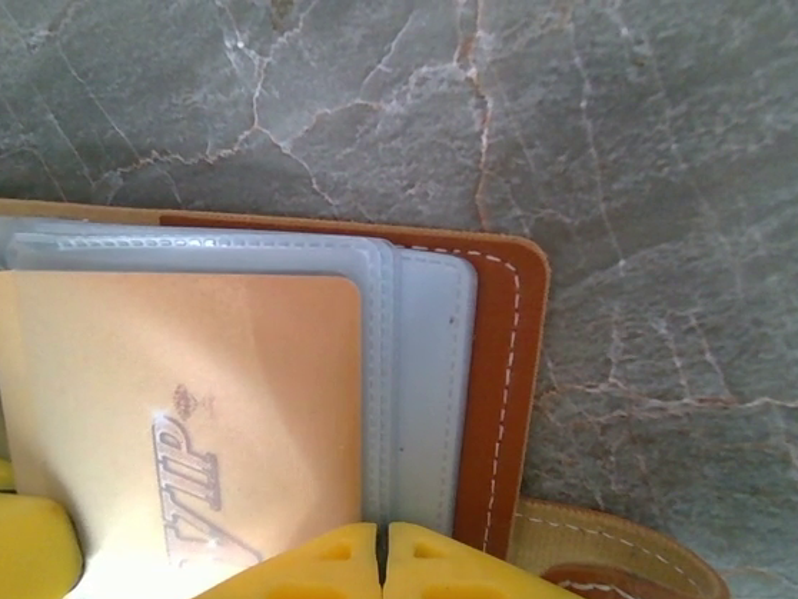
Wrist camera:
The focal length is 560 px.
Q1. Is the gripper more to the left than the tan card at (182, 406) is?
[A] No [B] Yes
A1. A

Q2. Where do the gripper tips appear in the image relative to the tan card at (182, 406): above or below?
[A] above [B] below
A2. B

